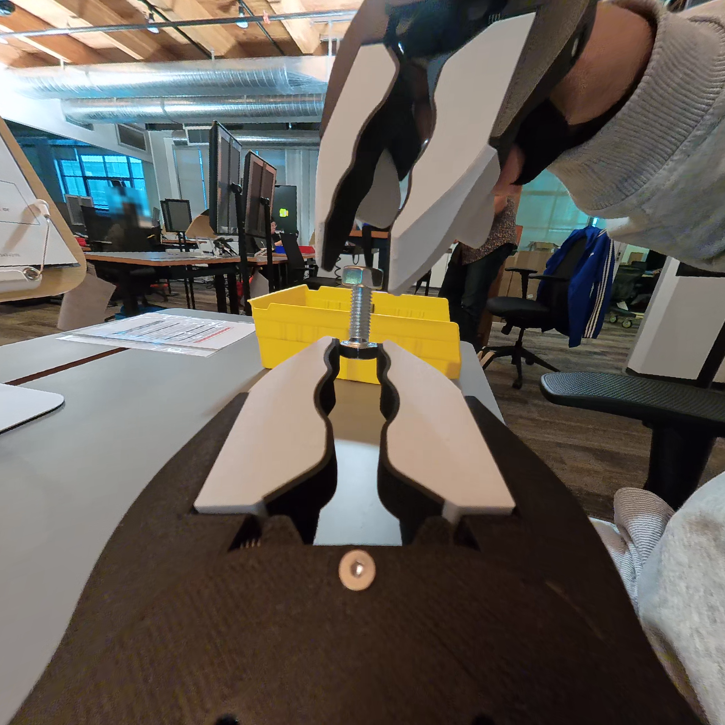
<question>Pick the nearer of the point at (120, 300) and the upright bolt near (360, 301).</question>
<answer>the upright bolt near (360, 301)</answer>
<question>distance camera the point at (528, 104)</question>
<answer>roughly 3.7 inches</answer>
<question>Distance, the point at (518, 275) to the point at (11, 324)?</question>
<answer>roughly 211.7 inches</answer>
